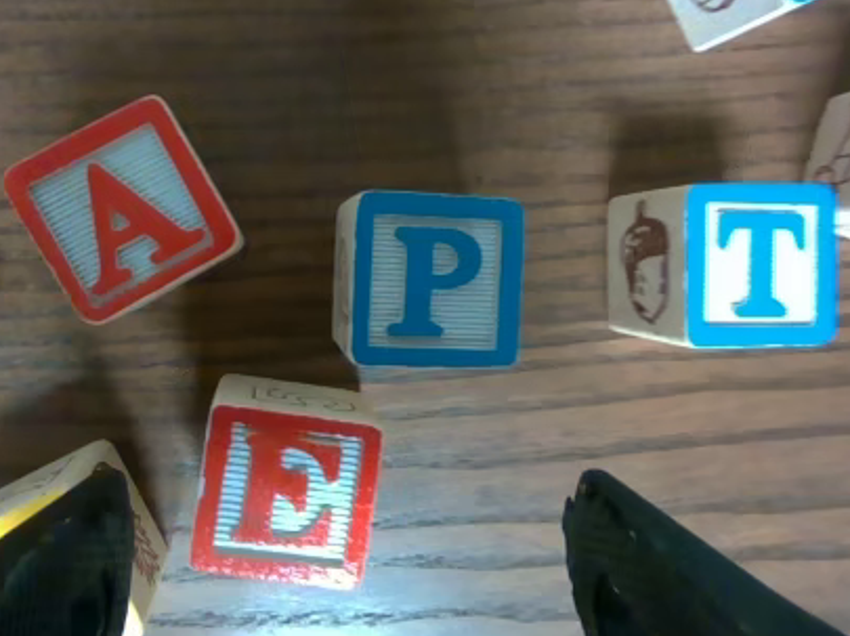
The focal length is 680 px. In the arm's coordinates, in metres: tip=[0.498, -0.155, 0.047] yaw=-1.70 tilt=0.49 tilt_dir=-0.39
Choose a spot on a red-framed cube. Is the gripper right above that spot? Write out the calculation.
Red-framed cube: pixel (290, 469)
Spot straight below the gripper: (322, 470)
Error right in the picture ≈ -0.005 m
Error up in the picture ≈ 0.000 m
Picture right, in the arm's axes = (cos(yaw), sin(yaw)) = (cos(-1.70), sin(-1.70)) = (-0.129, -0.992)
Picture up, in the arm's axes = (-sin(yaw), cos(yaw)) = (0.992, -0.129)
Move = error right × picture right + error up × picture up = -0.005 × (-0.129, -0.992) + 0.000 × (0.992, -0.129) = (0.001, 0.005) m
New position = tip + move = (0.498, -0.155) + (0.001, 0.005) = (0.499, -0.150) m
Length of the move = √(0.001² + 0.005²) = 0.005 m
Lined up (within 0.02 m)? 0.005 < 0.02, so yes
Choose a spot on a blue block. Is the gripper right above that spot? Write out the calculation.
Blue block: pixel (435, 257)
Spot straight below the gripper: (322, 470)
Error right in the picture ≈ 0.020 m
Error up in the picture ≈ 0.036 m
Picture right, in the arm's axes = (cos(yaw), sin(yaw)) = (cos(-1.70), sin(-1.70)) = (-0.129, -0.992)
Picture up, in the arm's axes = (-sin(yaw), cos(yaw)) = (0.992, -0.129)
Move = error right × picture right + error up × picture up = 0.020 × (-0.129, -0.992) + 0.036 × (0.992, -0.129) = (0.033, -0.024) m
New position = tip + move = (0.498, -0.155) + (0.033, -0.024) = (0.531, -0.179) m
Length of the move = √(0.033² + (-0.024)²) = 0.041 m
Lined up (within 0.02 m)? 0.041 ≥ 0.02, so no
